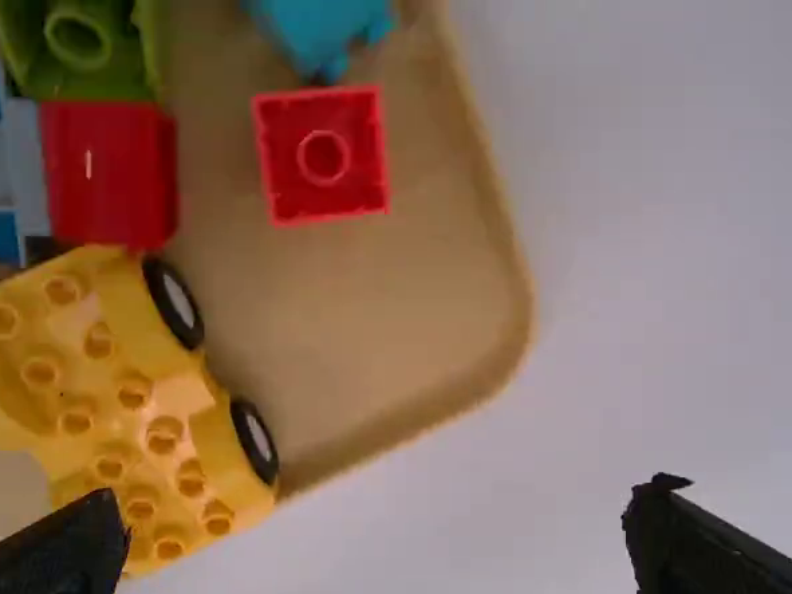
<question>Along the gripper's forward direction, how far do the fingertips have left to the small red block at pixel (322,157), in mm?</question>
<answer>70 millimeters</answer>
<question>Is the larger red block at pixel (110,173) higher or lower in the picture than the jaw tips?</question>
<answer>higher</answer>
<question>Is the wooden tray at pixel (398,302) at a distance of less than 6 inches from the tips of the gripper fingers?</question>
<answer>yes</answer>
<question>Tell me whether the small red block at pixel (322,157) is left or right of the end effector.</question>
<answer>left</answer>
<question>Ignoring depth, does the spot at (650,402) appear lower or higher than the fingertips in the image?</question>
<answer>higher</answer>
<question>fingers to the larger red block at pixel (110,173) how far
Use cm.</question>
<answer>9.8 centimeters</answer>
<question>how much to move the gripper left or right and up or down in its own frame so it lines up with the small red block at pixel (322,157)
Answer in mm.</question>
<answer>14 millimeters to the left; 53 millimeters up</answer>
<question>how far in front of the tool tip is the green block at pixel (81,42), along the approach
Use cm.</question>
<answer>6.6 centimeters</answer>
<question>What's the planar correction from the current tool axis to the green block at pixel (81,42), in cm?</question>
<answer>6.8 centimeters to the left; 7.9 centimeters up</answer>
